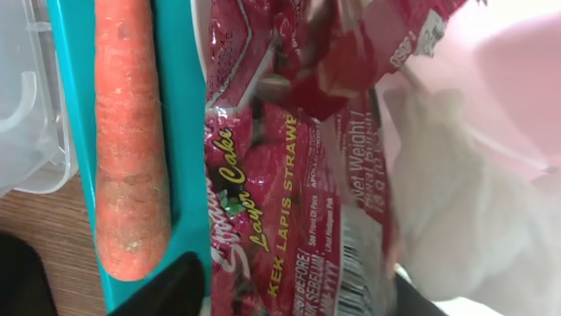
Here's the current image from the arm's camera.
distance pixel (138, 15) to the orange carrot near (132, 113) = 0.03 m
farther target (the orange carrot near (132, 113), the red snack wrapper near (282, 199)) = the orange carrot
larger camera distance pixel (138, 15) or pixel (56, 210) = pixel (56, 210)
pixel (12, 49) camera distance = 0.13 m
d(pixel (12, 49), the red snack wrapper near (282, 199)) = 0.12 m
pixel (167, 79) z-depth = 0.13 m
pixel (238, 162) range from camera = 0.10 m
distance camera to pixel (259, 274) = 0.10 m
